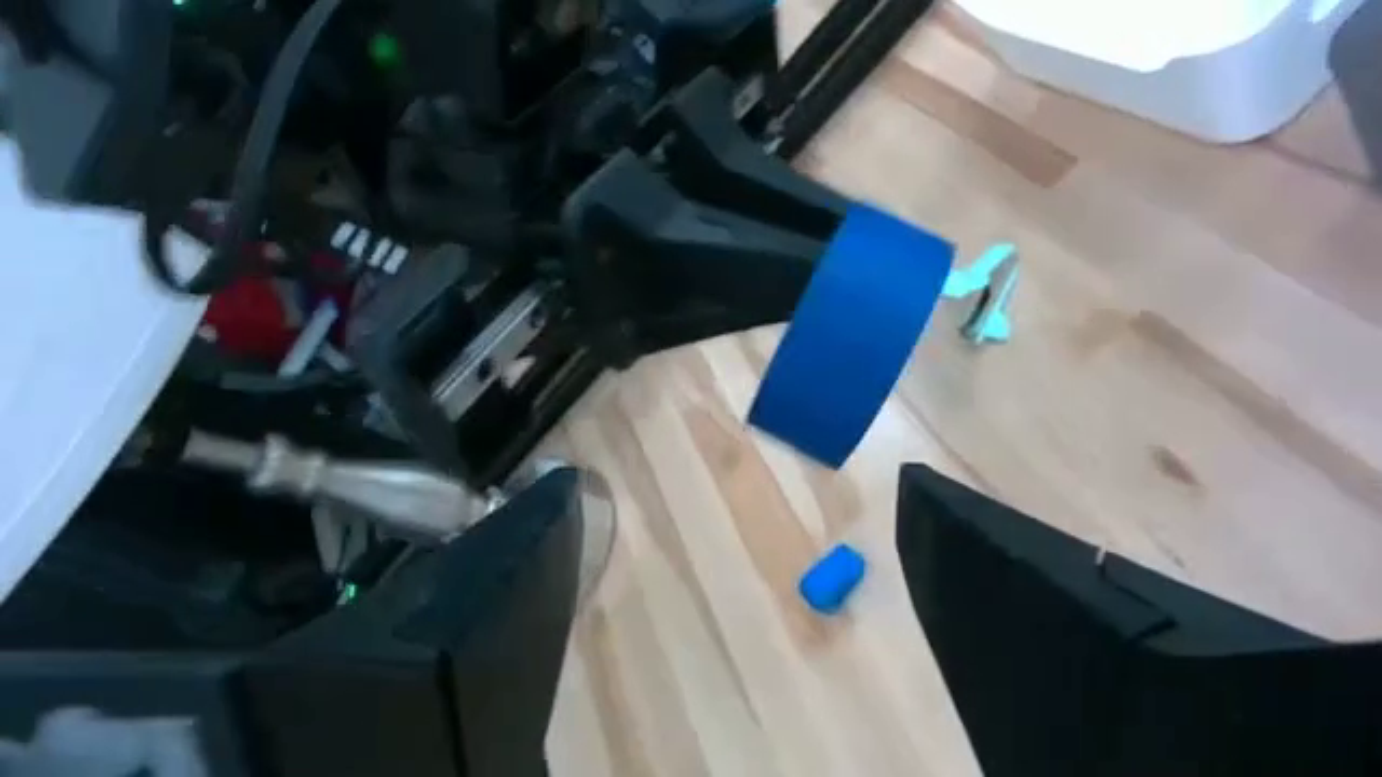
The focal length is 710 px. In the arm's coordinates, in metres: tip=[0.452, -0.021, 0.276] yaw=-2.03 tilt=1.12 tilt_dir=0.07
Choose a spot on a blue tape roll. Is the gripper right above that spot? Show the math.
Blue tape roll: at (866, 305)
Where the gripper would land: (1223, 686)
Gap right in the image ~ 0.010 m (measured parallel to the ground, though from here the point appears left of the landing spot)
Gap up in the image ~ 0.048 m
Image right, in the arm's axes = (cos(yaw), sin(yaw)) = (cos(-2.03), sin(-2.03)) = (-0.443, -0.896)
Image up, in the arm's axes = (-sin(yaw), cos(yaw)) = (0.896, -0.443)
Move = gap right * image right + gap up * image up = 0.010 * (-0.443, -0.896) + 0.048 * (0.896, -0.443) = (0.039, -0.030) m
Goal = tip + move = (0.452, -0.021) + (0.039, -0.030) = (0.491, -0.051) m
Length of the move = sqrt(0.039**2 + (-0.030)**2) = 0.049 m
Lined up (within 0.02 m)? 0.049 >= 0.02, so no
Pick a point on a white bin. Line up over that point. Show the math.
White bin: at (1212, 65)
Where the gripper would land: (1223, 686)
Gap right in the image ~ 0.089 m
Gap up in the image ~ 0.233 m
Image right, in the arm's axes = (cos(yaw), sin(yaw)) = (cos(-2.03), sin(-2.03)) = (-0.443, -0.896)
Image up, in the arm's axes = (-sin(yaw), cos(yaw)) = (0.896, -0.443)
Move = gap right * image right + gap up * image up = 0.089 * (-0.443, -0.896) + 0.233 * (0.896, -0.443) = (0.169, -0.183) m
Goal = tip + move = (0.452, -0.021) + (0.169, -0.183) = (0.621, -0.204) m
Length of the move = sqrt(0.169**2 + (-0.183)**2) = 0.249 m
Lined up before the move (within 0.02 m)? 0.249 >= 0.02, so no
